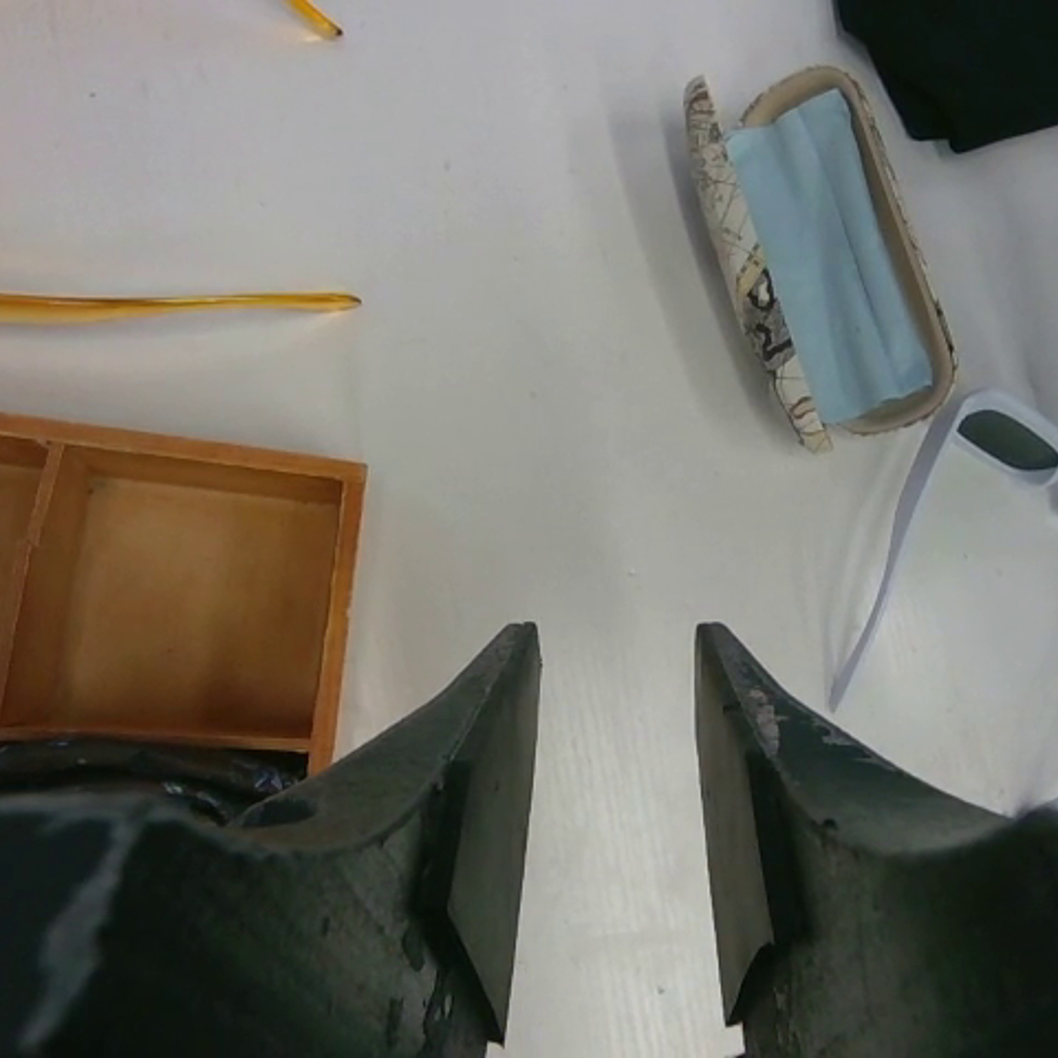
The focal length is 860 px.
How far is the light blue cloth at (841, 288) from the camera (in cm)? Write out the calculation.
Real size ≈ 13.4 cm
Edge pixels: (783, 116), (880, 404)
Apparent size = √((880 - 783)² + (404 - 116)²) = 304 px
Distance = focal length · real size / apparent size = 860 · 13.4 / 304 = 37.9 cm
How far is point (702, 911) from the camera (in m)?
0.333
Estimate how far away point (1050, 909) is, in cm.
3.3
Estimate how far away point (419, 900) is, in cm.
6.3
